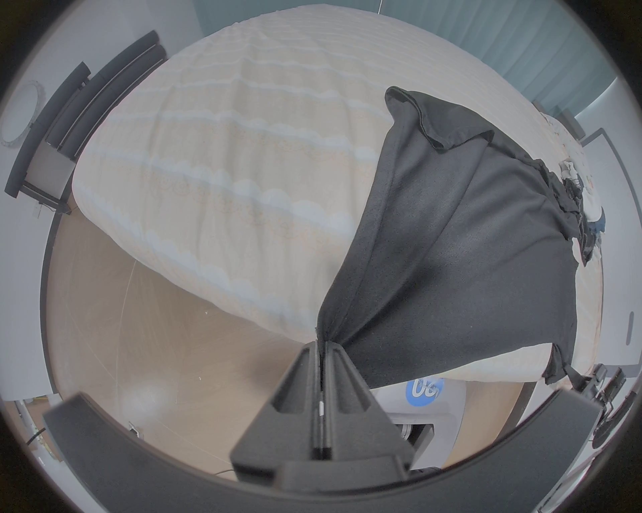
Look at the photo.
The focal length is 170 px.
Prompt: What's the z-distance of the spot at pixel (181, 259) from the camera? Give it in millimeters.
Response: 126

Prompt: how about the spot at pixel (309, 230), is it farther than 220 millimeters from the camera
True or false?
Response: False.

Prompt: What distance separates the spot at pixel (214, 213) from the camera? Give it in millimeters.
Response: 127

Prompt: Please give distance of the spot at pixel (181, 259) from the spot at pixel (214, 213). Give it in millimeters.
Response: 51

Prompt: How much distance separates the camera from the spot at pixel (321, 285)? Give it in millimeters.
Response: 123

